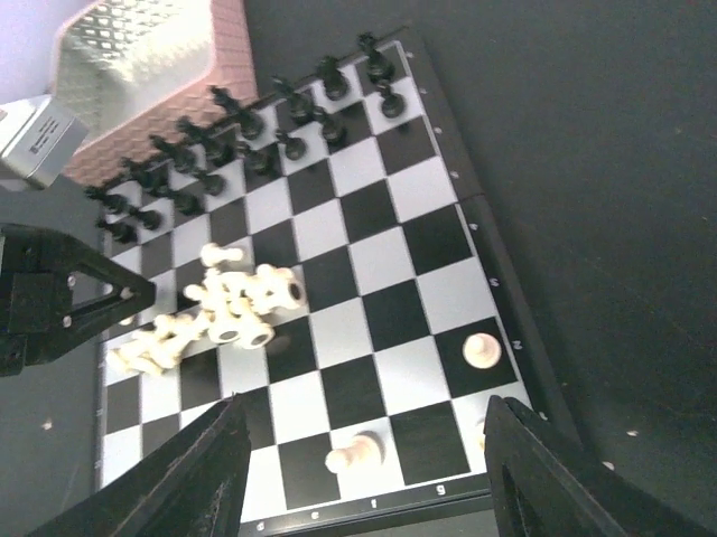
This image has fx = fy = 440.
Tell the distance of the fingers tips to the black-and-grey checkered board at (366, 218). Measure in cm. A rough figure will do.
17 cm
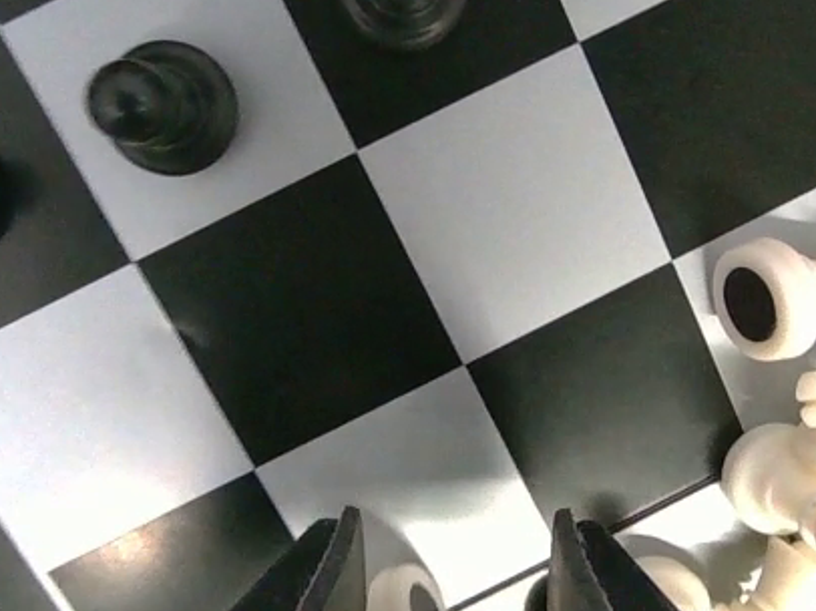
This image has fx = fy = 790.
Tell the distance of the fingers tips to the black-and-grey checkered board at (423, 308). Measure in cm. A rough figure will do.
3 cm
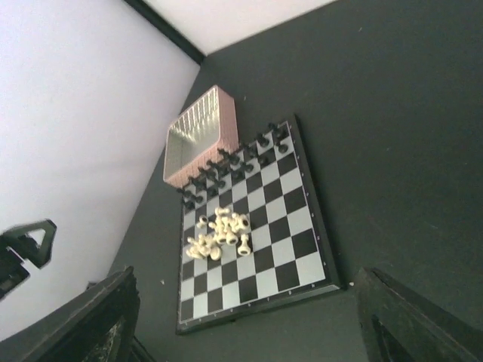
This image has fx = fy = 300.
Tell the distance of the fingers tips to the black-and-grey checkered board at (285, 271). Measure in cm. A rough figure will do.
28 cm
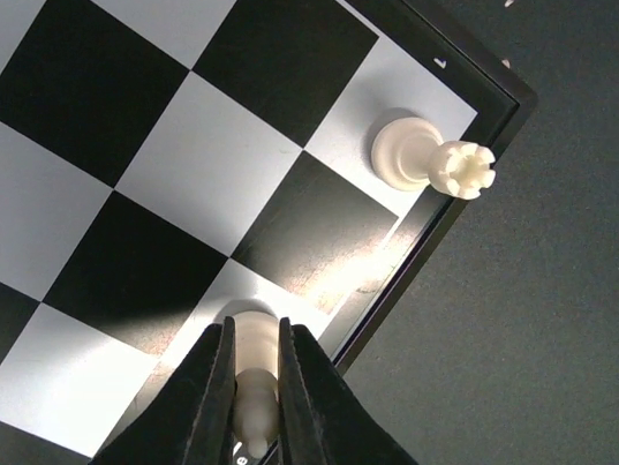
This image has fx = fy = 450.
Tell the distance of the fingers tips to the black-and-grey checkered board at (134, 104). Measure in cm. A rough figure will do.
6 cm
